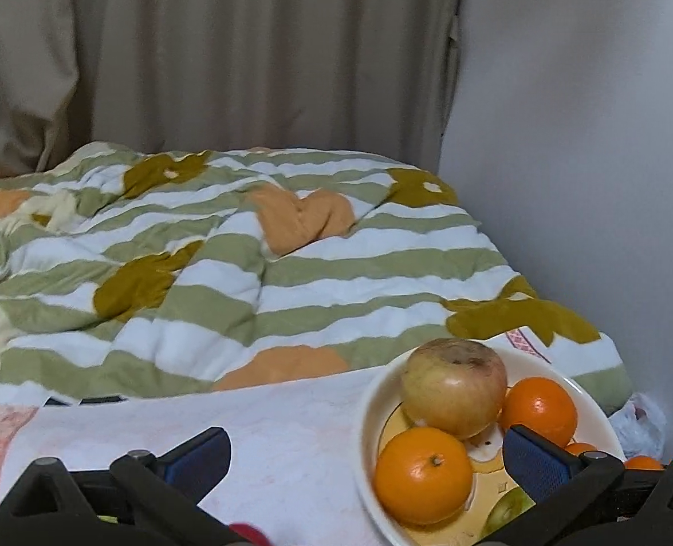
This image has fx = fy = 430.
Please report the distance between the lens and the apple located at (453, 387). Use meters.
0.251 meters.
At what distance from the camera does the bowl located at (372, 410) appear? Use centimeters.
I'd estimate 26.9 centimeters.
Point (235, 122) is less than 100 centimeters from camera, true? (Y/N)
N
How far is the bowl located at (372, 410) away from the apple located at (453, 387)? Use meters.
Around 0.056 meters, point to point.
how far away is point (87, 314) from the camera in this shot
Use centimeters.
I'd say 59.2 centimeters.
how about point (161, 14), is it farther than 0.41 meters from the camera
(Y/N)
Y
